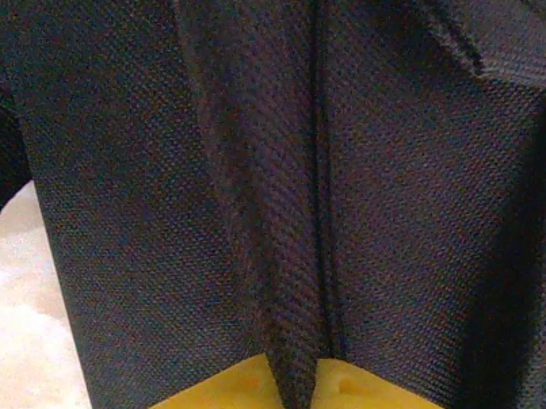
The z-distance from the camera to the spot at (431, 281) is 12.6 cm.
The spot at (454, 214) sits 12.7 cm from the camera.
Along the optical axis, the spot at (96, 318) is offset behind the spot at (142, 123) by 2.0 cm.
The distance from the spot at (69, 359) to the spot at (431, 281) is 11.9 cm.
From the lens, the spot at (520, 308) is about 13.0 cm away.
Along the camera's viewing axis, the spot at (69, 359) is 17.6 cm out.
The spot at (365, 165) appears at a camera distance of 11.5 cm.
Measured in 3D, the distance from the spot at (96, 318) to the spot at (520, 308) is 10.7 cm.
